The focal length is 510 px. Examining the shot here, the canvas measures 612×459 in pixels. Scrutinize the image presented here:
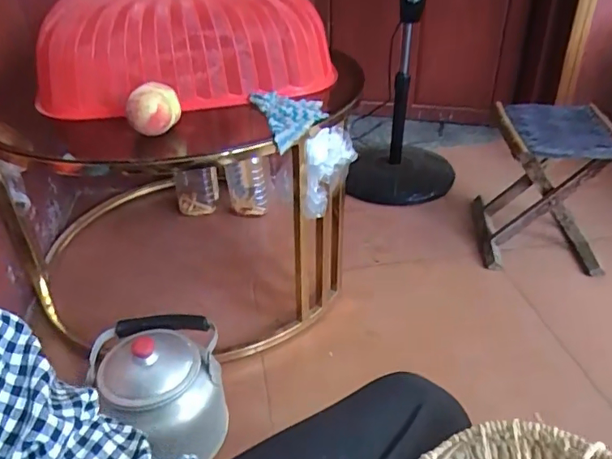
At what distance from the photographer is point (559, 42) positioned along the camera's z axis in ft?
6.147

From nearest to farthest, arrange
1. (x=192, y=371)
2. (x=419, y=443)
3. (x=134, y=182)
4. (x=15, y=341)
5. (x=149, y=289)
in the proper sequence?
(x=15, y=341) → (x=419, y=443) → (x=192, y=371) → (x=149, y=289) → (x=134, y=182)

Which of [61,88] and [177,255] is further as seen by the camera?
[177,255]

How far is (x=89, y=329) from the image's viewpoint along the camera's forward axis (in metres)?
1.165

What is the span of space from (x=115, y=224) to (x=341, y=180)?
775mm

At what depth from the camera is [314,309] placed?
43.44 inches

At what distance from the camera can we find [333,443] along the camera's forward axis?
404mm

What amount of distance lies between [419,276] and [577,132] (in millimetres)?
507

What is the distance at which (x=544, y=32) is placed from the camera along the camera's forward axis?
190.3cm

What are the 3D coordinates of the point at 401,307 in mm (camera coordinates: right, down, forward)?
(234, 192, 1254)

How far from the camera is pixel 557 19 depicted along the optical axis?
1872 millimetres

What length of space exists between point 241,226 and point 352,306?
438mm

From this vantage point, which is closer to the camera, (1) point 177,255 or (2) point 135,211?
(1) point 177,255

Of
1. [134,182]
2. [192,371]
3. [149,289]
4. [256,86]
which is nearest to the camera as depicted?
[192,371]

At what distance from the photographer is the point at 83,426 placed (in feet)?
1.054

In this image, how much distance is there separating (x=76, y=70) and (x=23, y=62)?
0.998 ft

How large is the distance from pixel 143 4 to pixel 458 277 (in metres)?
0.935

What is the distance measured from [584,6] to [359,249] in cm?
120.2

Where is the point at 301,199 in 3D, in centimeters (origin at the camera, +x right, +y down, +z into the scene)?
(-0.9, -5.3, 91.8)

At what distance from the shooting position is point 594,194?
140.3cm

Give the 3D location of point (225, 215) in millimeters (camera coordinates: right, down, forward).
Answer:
(-228, -40, 1444)

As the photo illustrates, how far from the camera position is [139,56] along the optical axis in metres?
0.841

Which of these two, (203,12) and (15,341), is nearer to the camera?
(15,341)
